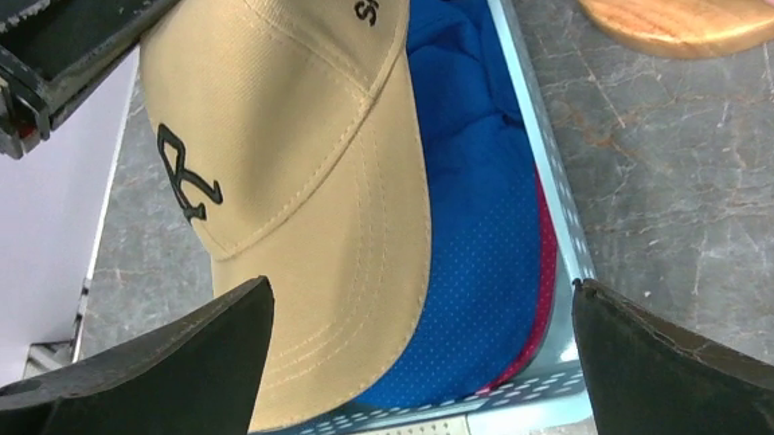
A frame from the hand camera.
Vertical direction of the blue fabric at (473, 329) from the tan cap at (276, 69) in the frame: down
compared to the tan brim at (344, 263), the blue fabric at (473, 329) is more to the right in this shot.
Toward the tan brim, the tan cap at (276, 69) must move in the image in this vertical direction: down.
